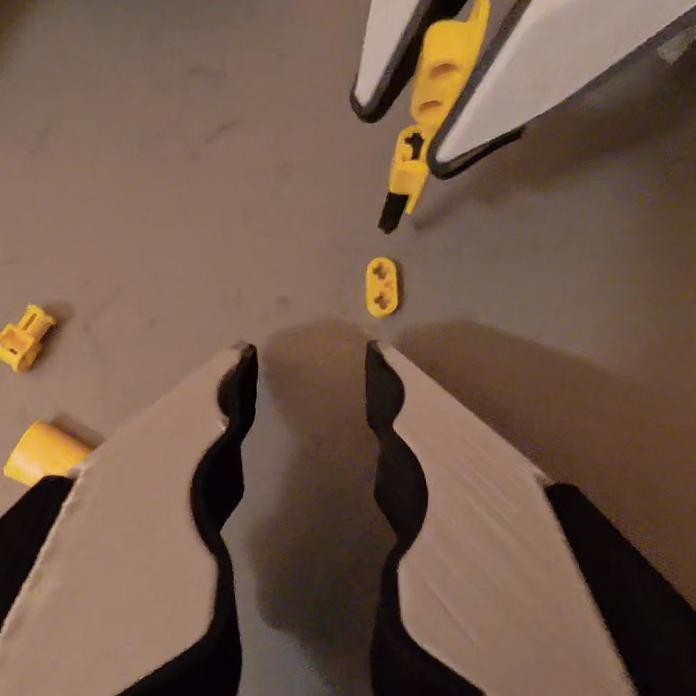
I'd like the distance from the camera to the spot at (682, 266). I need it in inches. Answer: 7.4 inches
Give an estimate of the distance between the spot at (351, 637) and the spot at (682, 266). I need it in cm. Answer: 13.7 centimeters
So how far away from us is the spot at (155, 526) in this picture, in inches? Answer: 3.3 inches
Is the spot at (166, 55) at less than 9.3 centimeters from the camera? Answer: nope
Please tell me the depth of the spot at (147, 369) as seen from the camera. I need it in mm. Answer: 158 millimeters
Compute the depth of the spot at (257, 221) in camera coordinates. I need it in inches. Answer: 6.8 inches
